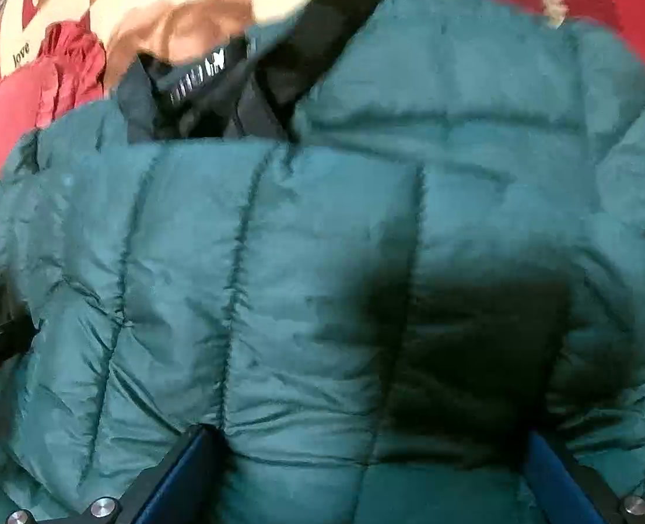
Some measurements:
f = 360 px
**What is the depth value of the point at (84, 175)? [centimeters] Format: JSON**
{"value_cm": 14.1}

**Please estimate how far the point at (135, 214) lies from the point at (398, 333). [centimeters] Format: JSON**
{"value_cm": 10.5}

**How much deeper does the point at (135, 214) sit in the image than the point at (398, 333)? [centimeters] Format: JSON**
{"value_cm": 3.1}

